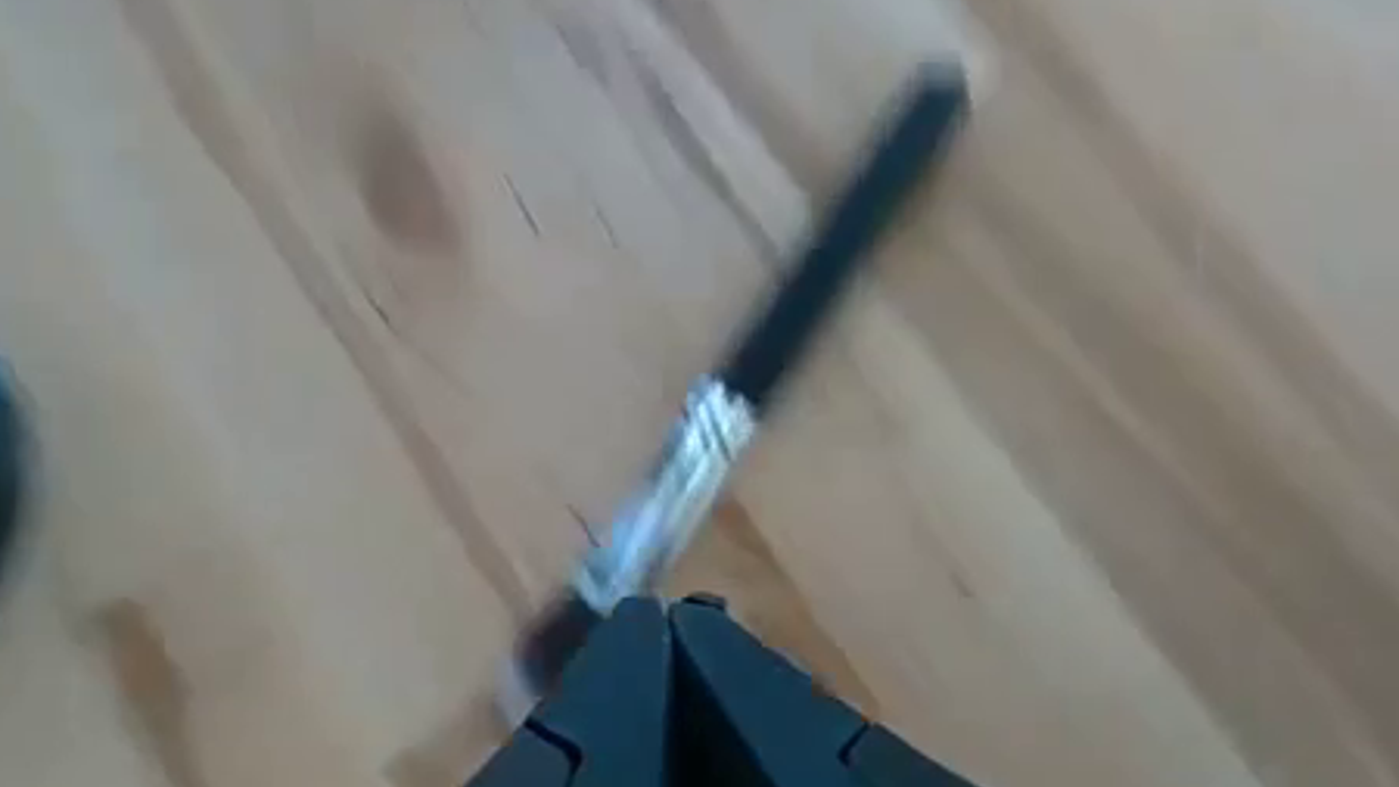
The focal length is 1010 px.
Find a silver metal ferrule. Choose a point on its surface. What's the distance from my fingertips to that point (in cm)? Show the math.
Where the fingertips would meet: pixel (680, 637), depth ≈ 10.9 cm
Silver metal ferrule: pixel (663, 511), depth ≈ 18.5 cm
Forward = object depth − fingertip depth = 18.5 − 10.9 = 7.6 cm
Right of the fingertips ≈ 0.4 cm
Down from the fingertips ≈ -1.0 cm
Distance = √(forward² + right² + down²) = √(7.6² + 0.4² + (-1.0)²) = 7.7 cm
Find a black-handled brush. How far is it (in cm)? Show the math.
Location: (732, 396)
Edges: (518, 717), (959, 72)
Size in pixels = √((959 − 518)² + (717 − 72)²) = 781 px
Actual size ≈ 14.7 cm
Distance = focal length × actual size / size in pixels = 1010 × 14.7 / 781 = 19.0 cm
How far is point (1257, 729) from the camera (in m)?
0.16
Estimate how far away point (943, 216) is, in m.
0.19
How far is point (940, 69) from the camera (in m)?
0.19
